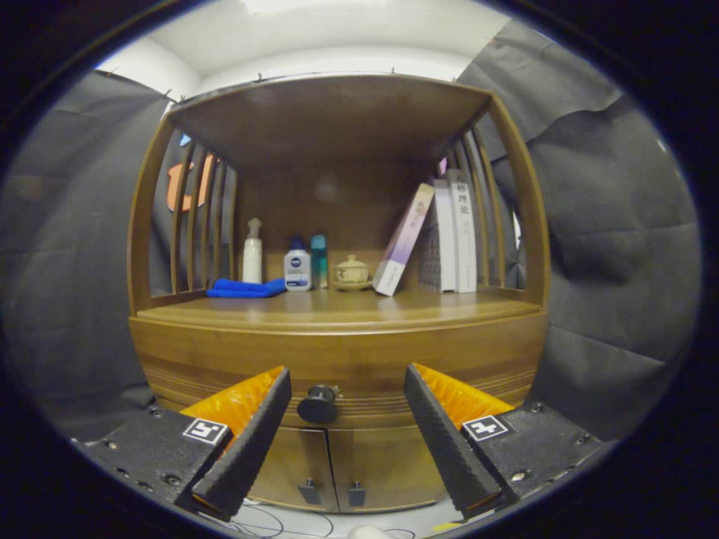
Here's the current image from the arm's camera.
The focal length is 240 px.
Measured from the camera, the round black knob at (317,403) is 7 in away.
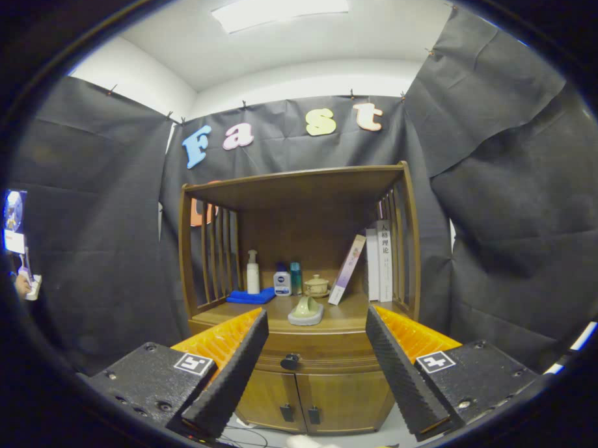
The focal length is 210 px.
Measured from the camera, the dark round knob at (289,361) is 13 in away.
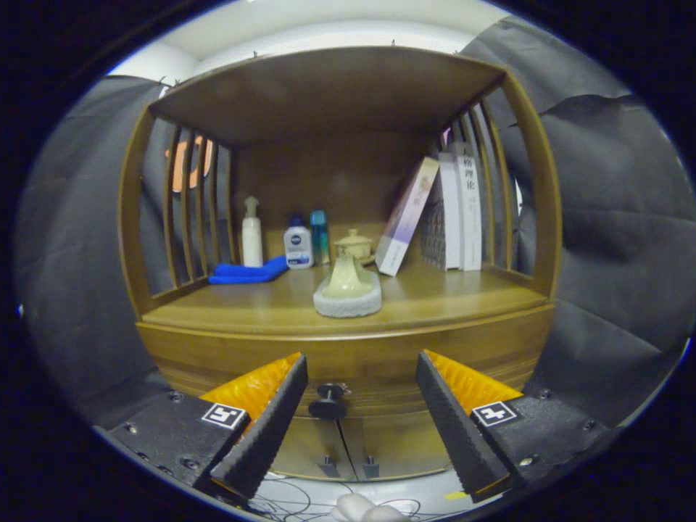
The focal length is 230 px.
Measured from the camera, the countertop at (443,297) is 10 in away.
